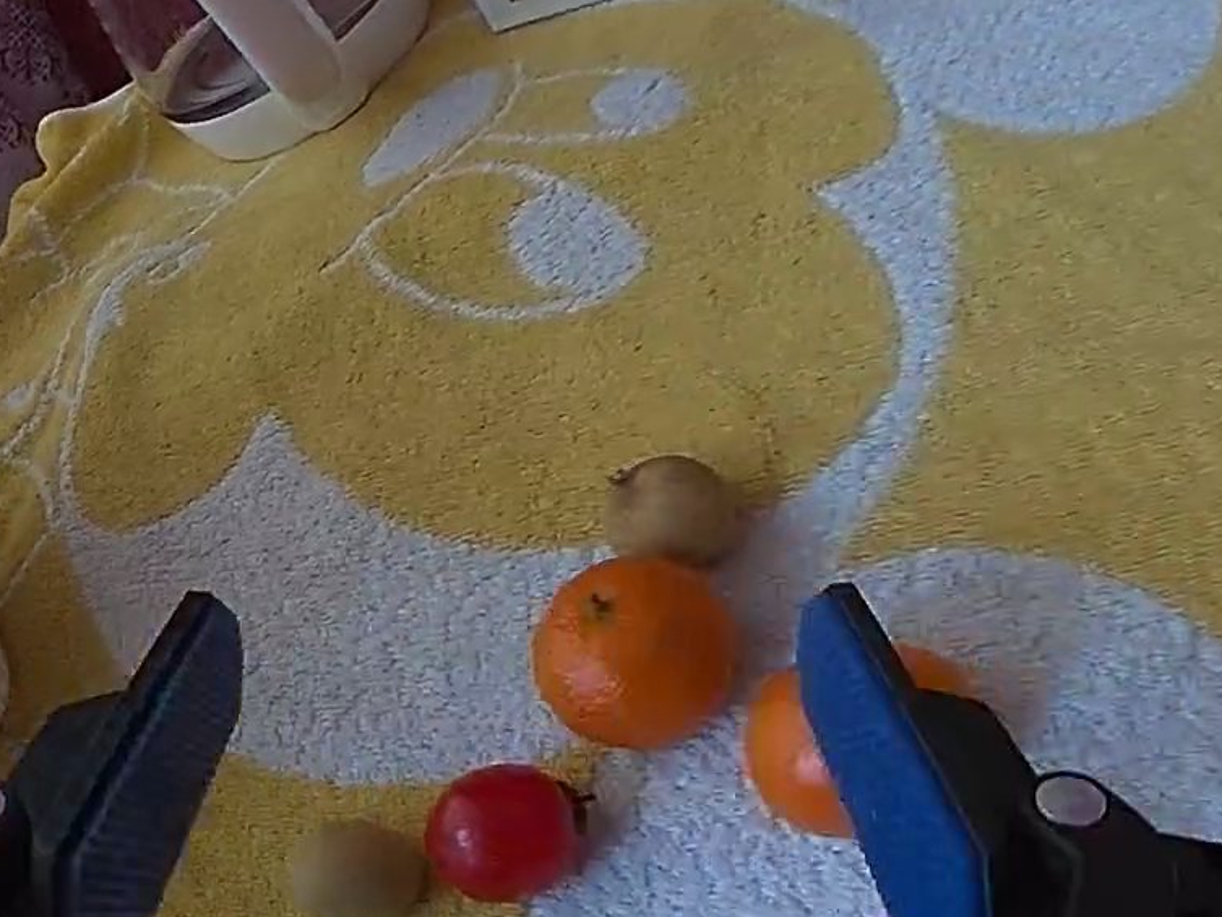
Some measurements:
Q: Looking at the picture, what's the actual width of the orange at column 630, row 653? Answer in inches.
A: Best guess: 1.6 in.
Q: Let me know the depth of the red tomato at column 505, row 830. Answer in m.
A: I'd say 0.174 m.
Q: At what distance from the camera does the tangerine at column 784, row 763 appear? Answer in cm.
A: That's 15.4 cm.
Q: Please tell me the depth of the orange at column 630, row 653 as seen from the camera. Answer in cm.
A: Maybe 18.1 cm.
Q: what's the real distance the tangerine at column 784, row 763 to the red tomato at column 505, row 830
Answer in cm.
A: 5.6 cm or so.
